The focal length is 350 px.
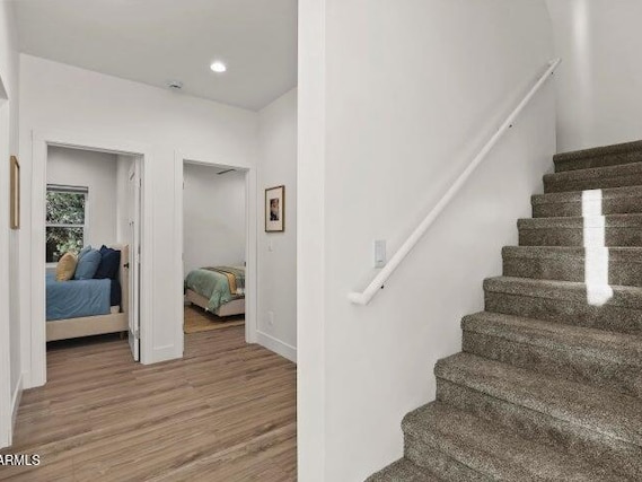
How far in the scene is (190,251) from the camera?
671cm

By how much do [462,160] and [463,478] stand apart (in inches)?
59.1

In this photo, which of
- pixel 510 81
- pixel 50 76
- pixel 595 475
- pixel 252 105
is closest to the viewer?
pixel 595 475

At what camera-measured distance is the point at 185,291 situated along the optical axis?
244 inches

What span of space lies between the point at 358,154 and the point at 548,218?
5.15ft

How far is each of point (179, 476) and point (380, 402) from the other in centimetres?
112

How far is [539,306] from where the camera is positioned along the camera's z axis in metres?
1.84

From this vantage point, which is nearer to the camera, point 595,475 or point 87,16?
point 595,475

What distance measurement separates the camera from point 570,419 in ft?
4.25

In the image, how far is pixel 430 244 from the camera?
1.76 meters

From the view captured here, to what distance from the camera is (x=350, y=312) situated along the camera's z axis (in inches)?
56.8

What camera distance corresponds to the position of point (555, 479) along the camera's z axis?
1.18 metres

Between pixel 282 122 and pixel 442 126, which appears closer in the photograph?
pixel 442 126

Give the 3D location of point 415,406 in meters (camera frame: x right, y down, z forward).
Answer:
(0.45, 0.79, 1.69)

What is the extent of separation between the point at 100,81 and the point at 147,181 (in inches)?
37.8

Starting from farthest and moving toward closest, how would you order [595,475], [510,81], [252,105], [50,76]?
[252,105] > [50,76] > [510,81] > [595,475]

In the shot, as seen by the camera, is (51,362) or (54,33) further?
(51,362)

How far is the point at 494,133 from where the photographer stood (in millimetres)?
2155

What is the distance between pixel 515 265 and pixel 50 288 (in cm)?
455

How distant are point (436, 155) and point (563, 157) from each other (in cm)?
163

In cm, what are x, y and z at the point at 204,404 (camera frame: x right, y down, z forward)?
(-85, 120, 259)

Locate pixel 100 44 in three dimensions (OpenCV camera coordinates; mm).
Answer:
(-1735, -1548, 2778)

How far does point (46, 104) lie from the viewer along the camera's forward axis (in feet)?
9.80
